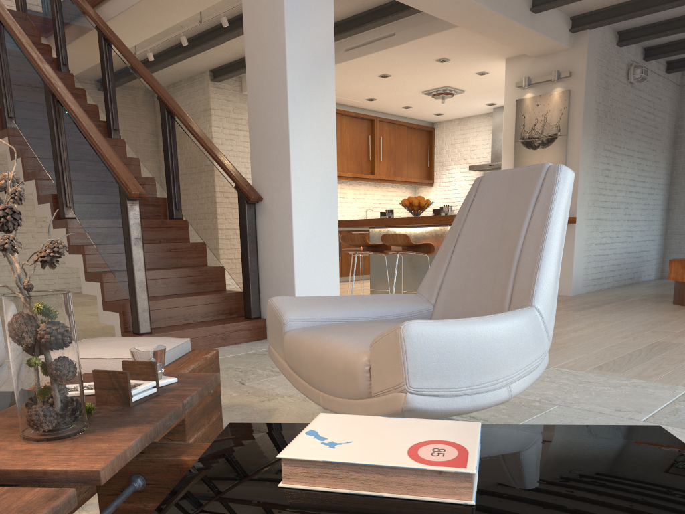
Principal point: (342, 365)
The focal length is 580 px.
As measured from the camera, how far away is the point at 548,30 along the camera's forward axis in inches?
240

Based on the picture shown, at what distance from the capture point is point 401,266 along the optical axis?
607cm

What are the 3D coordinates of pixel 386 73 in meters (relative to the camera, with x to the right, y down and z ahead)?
(0.57, -3.80, 7.59)

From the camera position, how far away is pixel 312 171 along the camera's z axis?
13.4ft

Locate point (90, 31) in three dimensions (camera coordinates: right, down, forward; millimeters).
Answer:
(-2361, -3129, 5467)

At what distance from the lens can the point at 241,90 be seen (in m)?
8.48

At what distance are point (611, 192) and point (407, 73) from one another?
3048 millimetres

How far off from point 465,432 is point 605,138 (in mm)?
7265

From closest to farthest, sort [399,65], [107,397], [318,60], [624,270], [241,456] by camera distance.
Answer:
[241,456] < [107,397] < [318,60] < [399,65] < [624,270]

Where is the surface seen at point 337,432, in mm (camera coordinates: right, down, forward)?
(-9, 125, 1086)

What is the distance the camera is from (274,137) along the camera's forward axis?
13.1ft

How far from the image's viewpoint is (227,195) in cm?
440

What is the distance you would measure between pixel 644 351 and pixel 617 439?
291 centimetres

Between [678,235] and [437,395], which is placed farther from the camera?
[678,235]

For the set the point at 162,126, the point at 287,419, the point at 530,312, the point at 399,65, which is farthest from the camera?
the point at 399,65

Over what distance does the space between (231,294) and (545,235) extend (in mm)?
2914

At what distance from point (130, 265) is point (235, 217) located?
3.26 ft

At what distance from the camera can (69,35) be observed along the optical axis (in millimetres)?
5779

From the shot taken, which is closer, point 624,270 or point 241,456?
point 241,456

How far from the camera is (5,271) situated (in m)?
8.02

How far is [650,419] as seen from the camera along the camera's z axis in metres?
2.39

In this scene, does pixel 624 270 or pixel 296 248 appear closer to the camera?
pixel 296 248

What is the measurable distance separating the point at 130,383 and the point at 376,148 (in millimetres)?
9443
